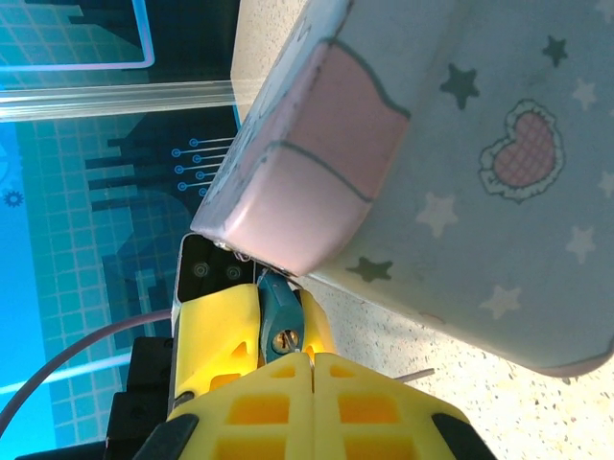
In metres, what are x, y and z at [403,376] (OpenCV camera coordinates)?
(0.073, 0.109, 0.287)

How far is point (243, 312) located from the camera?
0.382 ft

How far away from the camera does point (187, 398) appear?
0.384ft

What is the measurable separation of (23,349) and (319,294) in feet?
1.80

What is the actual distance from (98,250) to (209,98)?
1.249ft

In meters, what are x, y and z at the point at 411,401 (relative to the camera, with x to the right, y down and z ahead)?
(0.019, 0.030, 0.068)

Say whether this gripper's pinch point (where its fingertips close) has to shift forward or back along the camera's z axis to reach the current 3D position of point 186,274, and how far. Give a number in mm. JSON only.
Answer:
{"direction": "forward", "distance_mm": 108}

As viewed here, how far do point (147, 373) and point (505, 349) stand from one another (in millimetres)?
149

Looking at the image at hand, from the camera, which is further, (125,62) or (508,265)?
(125,62)

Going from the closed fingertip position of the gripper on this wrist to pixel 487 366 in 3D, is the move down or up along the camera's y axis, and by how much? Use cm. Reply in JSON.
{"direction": "down", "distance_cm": 3.6}

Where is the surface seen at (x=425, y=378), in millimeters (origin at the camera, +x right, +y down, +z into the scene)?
(81, 100, 258)

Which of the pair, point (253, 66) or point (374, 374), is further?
point (253, 66)

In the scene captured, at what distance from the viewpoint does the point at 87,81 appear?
2.309 feet

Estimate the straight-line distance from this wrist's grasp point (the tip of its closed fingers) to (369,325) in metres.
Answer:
0.25

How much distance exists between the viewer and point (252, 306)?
0.383ft

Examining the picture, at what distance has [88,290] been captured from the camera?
2.234ft

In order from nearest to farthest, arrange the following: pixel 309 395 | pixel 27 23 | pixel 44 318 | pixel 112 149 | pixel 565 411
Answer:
1. pixel 309 395
2. pixel 565 411
3. pixel 27 23
4. pixel 44 318
5. pixel 112 149

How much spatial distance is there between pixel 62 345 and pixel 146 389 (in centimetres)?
61.9

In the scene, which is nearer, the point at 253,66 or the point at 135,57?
the point at 253,66

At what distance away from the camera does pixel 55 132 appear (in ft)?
2.35

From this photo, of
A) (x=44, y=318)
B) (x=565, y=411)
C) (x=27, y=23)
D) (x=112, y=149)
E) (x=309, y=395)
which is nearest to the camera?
(x=309, y=395)

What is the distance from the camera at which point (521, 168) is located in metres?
0.08

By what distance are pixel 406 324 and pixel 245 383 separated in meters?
0.21

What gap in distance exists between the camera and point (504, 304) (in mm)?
75

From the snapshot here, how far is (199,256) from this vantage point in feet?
0.68

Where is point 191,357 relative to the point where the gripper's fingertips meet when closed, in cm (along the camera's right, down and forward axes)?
(-3.8, 0.5, 2.5)

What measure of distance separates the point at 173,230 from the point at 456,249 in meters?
0.74
